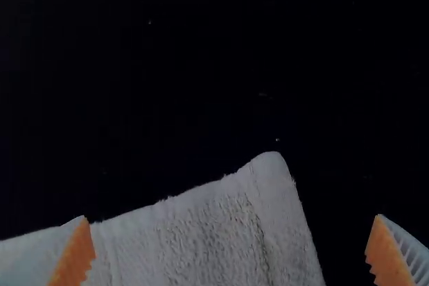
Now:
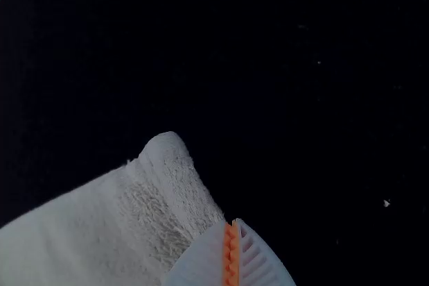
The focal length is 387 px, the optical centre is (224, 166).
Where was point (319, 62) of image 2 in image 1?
[277, 139]
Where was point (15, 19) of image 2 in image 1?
out of view
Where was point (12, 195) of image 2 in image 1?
out of view
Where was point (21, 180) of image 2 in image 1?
out of view
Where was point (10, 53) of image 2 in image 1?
out of view
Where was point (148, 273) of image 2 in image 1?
out of view
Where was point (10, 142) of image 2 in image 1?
out of view
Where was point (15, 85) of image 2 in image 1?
out of view
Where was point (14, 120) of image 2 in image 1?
out of view
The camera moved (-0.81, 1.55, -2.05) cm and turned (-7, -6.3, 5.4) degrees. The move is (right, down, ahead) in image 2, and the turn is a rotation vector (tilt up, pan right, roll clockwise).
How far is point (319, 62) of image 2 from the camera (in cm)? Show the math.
In image 1: (277, 139)
Lens distortion: too large to triangulate
Estimated depth ≈ 15.6 cm
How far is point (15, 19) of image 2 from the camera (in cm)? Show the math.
In image 1: out of view, so can't triangulate
Estimated depth ≈ 33.3 cm
